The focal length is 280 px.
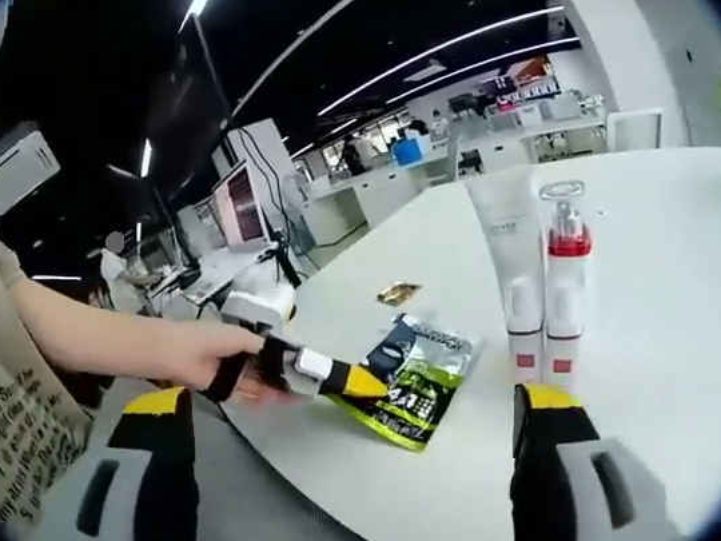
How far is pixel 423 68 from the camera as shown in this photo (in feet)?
14.045

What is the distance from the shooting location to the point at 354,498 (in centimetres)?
18.5

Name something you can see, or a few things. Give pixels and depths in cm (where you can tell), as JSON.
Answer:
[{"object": "white table", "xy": [676, 319]}, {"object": "green sachet", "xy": [411, 381], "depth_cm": 27.8}]

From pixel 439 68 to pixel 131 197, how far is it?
544.2 cm

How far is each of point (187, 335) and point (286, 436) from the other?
17.0 cm

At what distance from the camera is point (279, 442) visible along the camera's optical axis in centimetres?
27.8

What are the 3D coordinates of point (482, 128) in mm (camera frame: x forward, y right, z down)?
(3805, 1984, -2263)

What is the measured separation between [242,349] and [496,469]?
0.245 m

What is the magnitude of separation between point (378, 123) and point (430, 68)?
1.617 meters

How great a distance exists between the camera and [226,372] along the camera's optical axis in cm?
23.5

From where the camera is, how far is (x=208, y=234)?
15.558ft

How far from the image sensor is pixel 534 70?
11.113ft

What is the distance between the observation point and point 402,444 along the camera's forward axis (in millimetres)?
223

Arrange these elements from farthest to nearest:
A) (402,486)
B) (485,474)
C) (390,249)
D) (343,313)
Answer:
1. (390,249)
2. (343,313)
3. (402,486)
4. (485,474)

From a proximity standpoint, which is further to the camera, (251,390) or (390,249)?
(390,249)

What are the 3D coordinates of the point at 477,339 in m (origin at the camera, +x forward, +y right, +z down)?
(0.307, 0.139, 0.083)

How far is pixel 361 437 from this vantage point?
252mm

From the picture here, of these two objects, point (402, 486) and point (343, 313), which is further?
point (343, 313)
